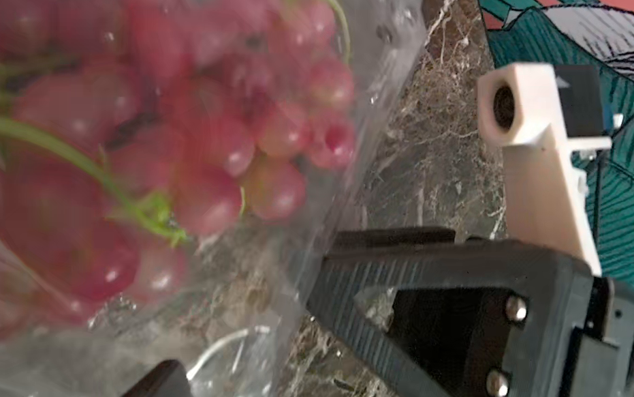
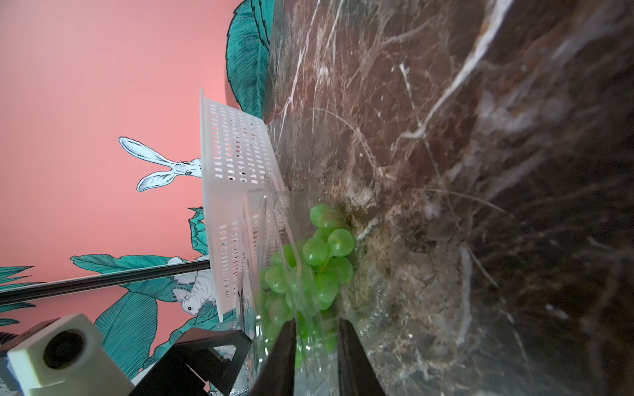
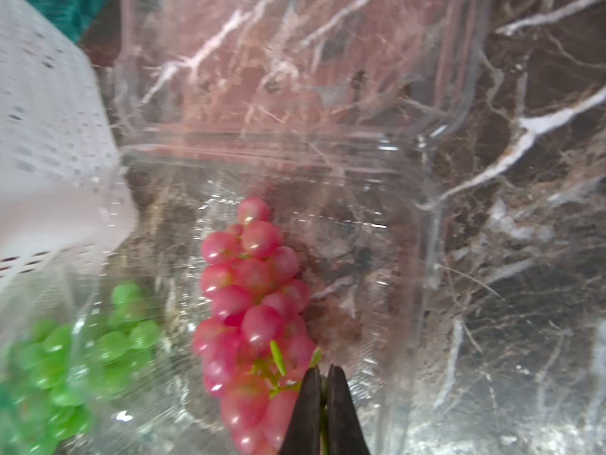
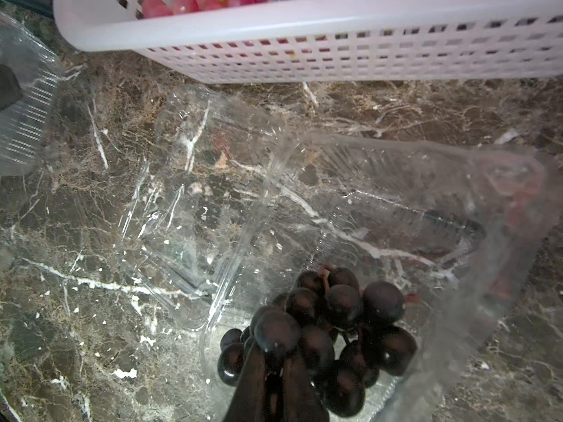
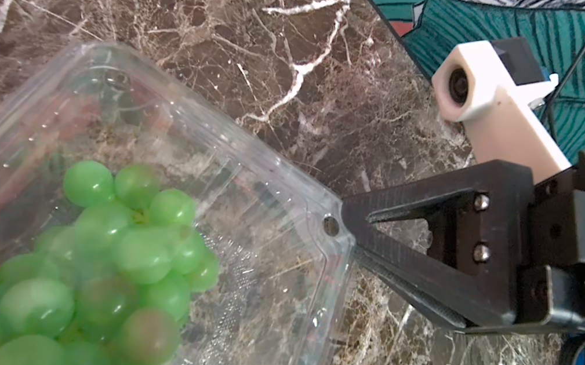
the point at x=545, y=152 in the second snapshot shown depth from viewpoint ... 2.7 in.
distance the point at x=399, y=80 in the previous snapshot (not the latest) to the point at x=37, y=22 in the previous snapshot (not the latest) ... 18.9 in.
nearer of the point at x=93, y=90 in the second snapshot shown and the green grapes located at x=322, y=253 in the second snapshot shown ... The green grapes located at x=322, y=253 in the second snapshot shown.
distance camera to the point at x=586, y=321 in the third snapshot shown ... 3.7 in.
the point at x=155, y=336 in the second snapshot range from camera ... 31.1 in.
